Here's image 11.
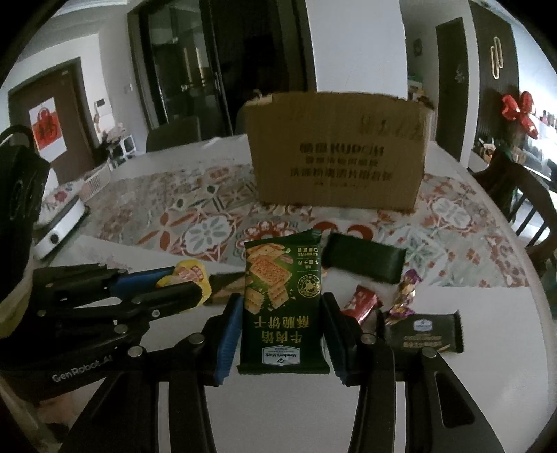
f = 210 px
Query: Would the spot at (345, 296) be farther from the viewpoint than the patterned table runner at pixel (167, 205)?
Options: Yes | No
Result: No
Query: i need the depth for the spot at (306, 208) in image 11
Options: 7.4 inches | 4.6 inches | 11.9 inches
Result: 11.9 inches
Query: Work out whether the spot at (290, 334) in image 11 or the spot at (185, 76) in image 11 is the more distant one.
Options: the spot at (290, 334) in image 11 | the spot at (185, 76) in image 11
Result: the spot at (185, 76) in image 11
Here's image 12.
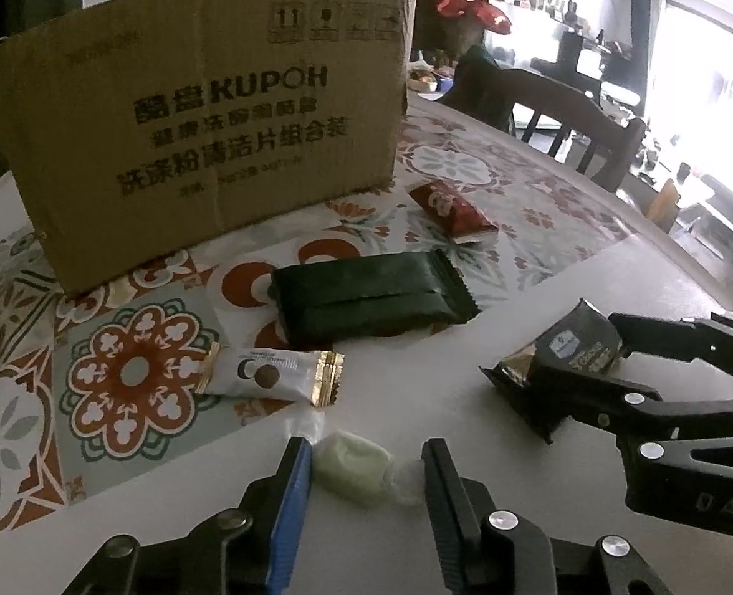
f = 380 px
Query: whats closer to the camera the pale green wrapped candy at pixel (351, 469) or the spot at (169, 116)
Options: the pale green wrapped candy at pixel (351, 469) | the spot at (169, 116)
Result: the pale green wrapped candy at pixel (351, 469)
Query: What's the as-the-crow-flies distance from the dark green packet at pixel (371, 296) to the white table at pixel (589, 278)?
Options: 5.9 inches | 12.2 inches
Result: 5.9 inches
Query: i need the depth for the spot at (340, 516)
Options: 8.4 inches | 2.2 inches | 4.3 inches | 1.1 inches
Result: 4.3 inches
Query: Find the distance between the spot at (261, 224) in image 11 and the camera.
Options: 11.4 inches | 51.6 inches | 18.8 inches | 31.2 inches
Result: 11.4 inches
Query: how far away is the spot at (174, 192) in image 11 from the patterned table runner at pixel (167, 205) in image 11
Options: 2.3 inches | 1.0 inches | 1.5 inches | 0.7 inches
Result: 2.3 inches
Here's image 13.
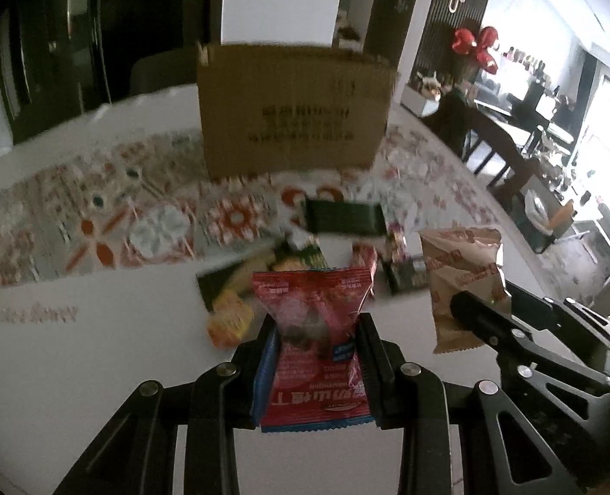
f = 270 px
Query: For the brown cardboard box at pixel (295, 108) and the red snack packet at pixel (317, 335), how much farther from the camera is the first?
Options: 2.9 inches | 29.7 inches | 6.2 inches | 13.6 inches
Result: 6.2 inches
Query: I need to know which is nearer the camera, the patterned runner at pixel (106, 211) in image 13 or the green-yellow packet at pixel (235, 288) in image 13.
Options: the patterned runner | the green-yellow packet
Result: the green-yellow packet
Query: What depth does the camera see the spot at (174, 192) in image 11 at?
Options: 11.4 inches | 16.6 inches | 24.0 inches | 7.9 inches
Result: 16.6 inches
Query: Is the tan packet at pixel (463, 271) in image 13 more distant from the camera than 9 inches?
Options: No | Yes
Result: No
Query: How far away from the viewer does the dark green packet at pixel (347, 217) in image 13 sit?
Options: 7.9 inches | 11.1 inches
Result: 11.1 inches
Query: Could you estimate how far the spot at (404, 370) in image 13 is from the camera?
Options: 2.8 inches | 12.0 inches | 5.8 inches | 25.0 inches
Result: 2.8 inches
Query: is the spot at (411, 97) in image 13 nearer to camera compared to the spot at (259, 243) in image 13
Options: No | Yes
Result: No
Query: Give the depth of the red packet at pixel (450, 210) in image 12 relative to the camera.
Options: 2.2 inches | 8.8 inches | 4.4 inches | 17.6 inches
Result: 8.8 inches
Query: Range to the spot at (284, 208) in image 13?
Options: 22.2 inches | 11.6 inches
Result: 11.6 inches
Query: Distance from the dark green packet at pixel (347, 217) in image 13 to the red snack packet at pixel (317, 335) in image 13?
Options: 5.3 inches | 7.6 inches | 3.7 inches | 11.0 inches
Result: 7.6 inches
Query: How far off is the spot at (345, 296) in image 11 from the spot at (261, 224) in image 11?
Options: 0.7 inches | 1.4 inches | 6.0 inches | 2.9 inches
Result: 6.0 inches
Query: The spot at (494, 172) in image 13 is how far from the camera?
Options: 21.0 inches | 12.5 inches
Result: 21.0 inches
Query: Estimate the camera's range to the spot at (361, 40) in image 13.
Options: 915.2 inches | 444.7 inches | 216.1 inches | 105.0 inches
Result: 105.0 inches
